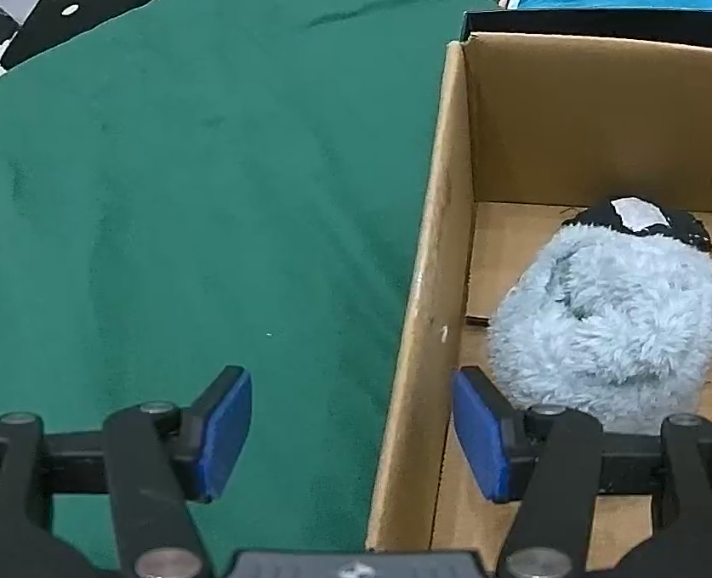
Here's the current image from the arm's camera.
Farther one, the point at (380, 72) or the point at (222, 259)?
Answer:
the point at (380, 72)
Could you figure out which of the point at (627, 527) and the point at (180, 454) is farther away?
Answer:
the point at (627, 527)
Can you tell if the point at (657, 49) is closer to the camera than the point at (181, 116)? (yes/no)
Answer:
yes
